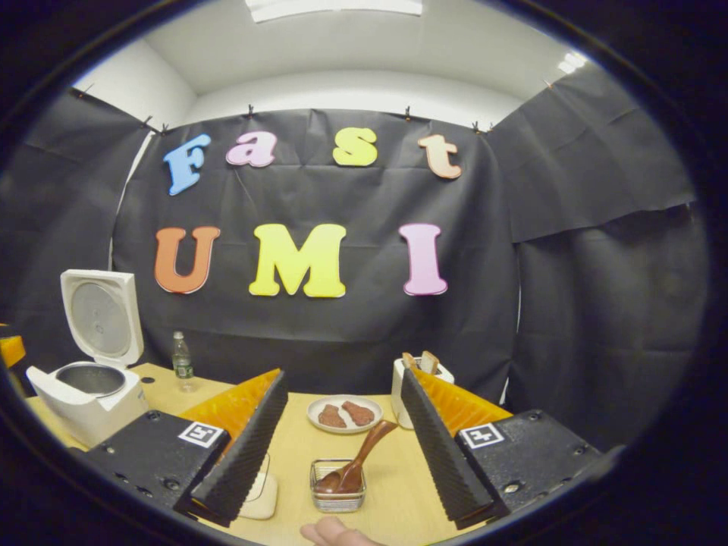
Q1. In this picture, how far from the camera is the spot at pixel [501, 252] in centimeters?
A1. 93.9

Q2. How far is the spot at pixel [351, 289] from me, looking through this camera in centimeters?
A2. 88.3

Q3. Ranking the spot at pixel [390, 240] and the spot at pixel [329, 406] by distance from the camera, which comes out farther?
A3. spot at pixel [390, 240]

Q4. What is the depth value of the spot at pixel [224, 161] in centimeters?
A4. 88.7

Q5. Depth to the spot at pixel [295, 353], please. [centimeters]
A5. 81.1

